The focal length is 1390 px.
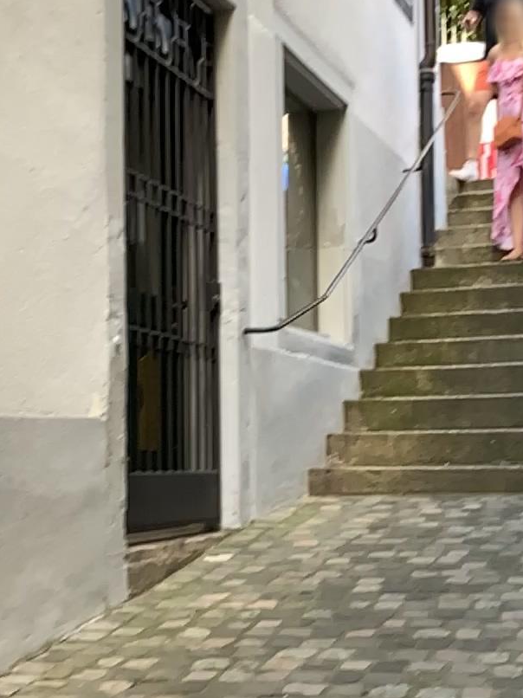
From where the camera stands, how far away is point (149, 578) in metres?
4.83

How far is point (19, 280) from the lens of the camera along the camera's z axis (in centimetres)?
392

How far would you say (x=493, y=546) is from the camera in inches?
189

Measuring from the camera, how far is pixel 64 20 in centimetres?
424

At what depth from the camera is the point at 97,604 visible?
4.22 metres

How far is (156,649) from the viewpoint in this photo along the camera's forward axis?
148 inches

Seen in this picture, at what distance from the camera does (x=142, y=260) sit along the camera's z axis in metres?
5.01

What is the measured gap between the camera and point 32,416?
3.96 m
